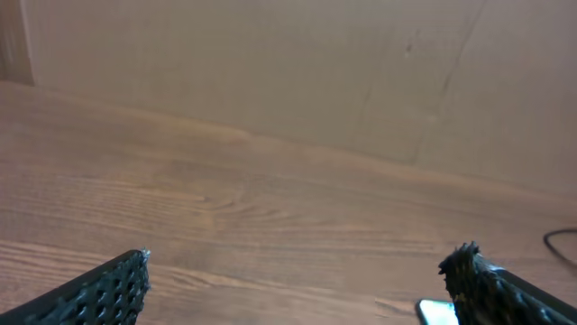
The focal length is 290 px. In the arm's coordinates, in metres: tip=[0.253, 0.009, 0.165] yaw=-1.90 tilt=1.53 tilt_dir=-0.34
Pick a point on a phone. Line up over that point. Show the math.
Phone: pixel (435, 312)
Spot straight below the gripper: below the image
Error right in the image ≈ 0.196 m
Error up in the image ≈ 0.127 m
Image right, in the arm's axes = (cos(yaw), sin(yaw)) = (cos(-1.90), sin(-1.90)) = (-0.323, -0.946)
Image up, in the arm's axes = (-sin(yaw), cos(yaw)) = (0.946, -0.323)
Move = error right × image right + error up × image up = 0.196 × (-0.323, -0.946) + 0.127 × (0.946, -0.323) = (0.057, -0.226) m
Target = tip + move = (0.253, 0.009) + (0.057, -0.226) = (0.310, -0.217) m
Length of the move = √(0.057² + (-0.226)²) = 0.233 m
Lined up before moving (within 0.02 m)? 0.233 ≥ 0.02, so no
